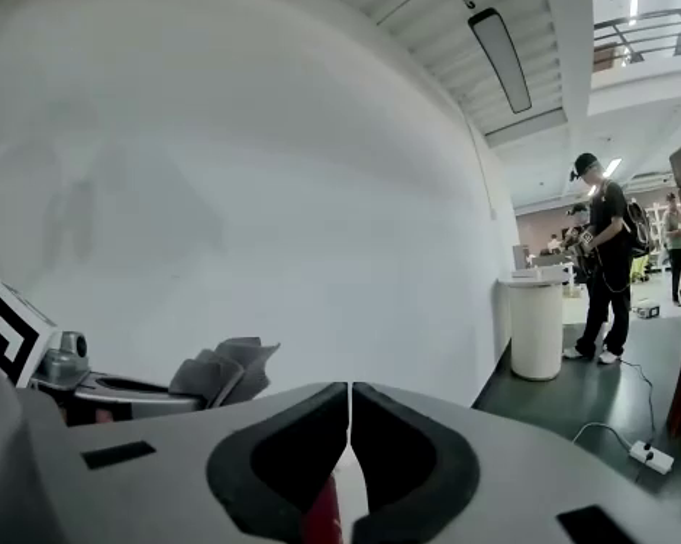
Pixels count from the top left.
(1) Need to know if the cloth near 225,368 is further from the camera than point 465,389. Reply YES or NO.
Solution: NO
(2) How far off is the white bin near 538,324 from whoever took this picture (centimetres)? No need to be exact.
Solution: about 120 cm
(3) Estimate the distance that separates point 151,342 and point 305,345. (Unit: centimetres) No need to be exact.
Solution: about 31 cm
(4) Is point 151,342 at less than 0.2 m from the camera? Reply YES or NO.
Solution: NO
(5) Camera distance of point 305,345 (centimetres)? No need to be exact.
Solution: about 49 cm
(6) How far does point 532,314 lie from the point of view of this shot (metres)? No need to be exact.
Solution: about 1.24 m
